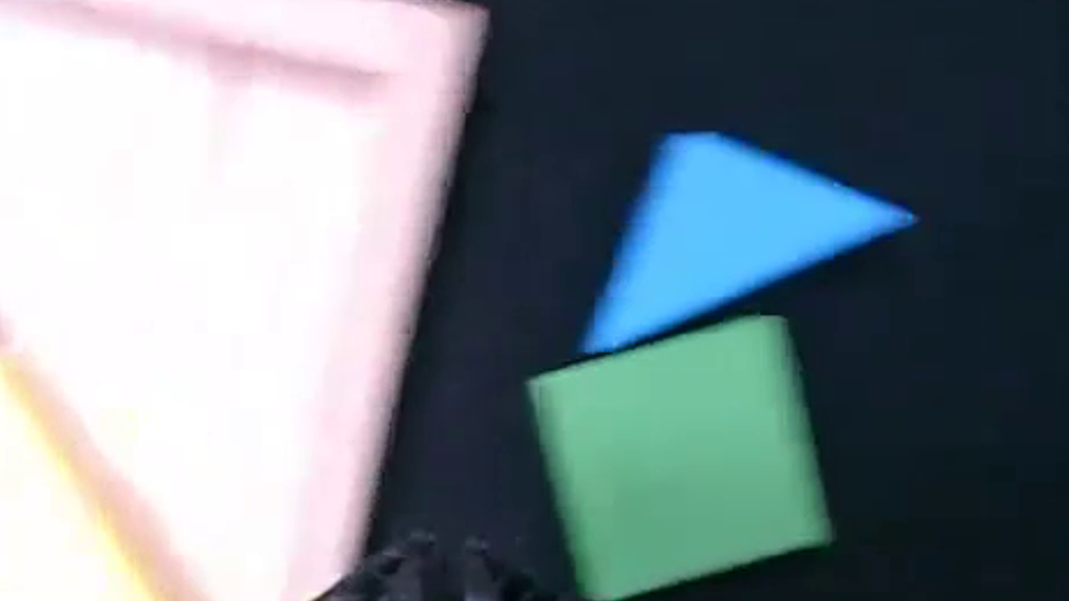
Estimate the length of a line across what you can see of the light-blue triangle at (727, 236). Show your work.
Real size ≈ 2.6 cm
Endpoints: (683, 133), (752, 294)
Apparent size = sqrt((752 - 683)^2 + (294 - 133)^2) = 175 px
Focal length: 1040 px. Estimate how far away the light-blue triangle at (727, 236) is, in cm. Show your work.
Distance = focal length * real size / apparent size = 1040 * 2.6 / 175 = 15.5 cm
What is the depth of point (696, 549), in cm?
16.0
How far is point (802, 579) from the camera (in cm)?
16.7
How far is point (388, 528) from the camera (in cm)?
16.7
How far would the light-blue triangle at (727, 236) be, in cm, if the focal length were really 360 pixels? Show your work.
Distance = focal length * real size / apparent size = 360 * 2.6 / 175 = 5.3 cm
